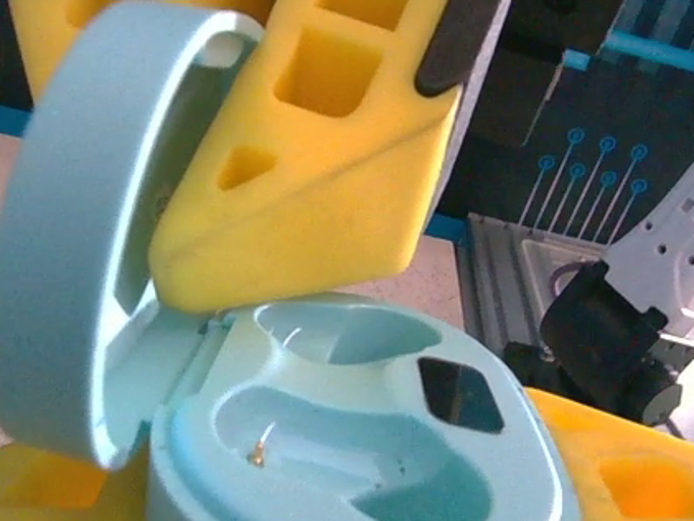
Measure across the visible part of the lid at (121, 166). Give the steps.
Real span ≈ 4.0 cm
Opposite edges: (66, 453), (154, 1)
Span in the image = sqrt((154 - 66)^2 + (453 - 1)^2) = 460 px
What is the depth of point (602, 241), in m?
0.747
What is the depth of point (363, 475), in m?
0.062
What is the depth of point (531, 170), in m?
0.709
